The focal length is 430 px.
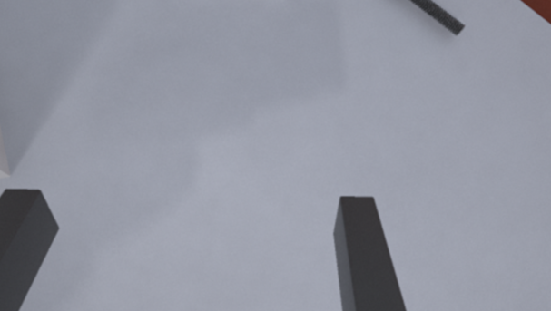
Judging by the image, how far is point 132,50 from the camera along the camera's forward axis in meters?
0.157

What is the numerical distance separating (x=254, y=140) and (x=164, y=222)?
4.4cm

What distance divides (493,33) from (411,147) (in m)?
0.078

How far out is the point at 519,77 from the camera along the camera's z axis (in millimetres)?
203

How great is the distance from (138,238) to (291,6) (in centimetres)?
10.9

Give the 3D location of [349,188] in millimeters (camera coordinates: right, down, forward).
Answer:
(29, 13, 166)

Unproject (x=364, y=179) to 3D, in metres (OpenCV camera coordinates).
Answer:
(0.035, 0.010, 0.169)

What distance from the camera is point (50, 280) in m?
0.132

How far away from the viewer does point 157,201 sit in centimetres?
14.6

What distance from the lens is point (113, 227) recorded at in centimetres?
14.1

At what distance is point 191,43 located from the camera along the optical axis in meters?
0.164

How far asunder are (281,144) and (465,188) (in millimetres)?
82

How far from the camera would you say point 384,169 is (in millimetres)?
172

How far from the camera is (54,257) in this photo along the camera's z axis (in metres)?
0.134
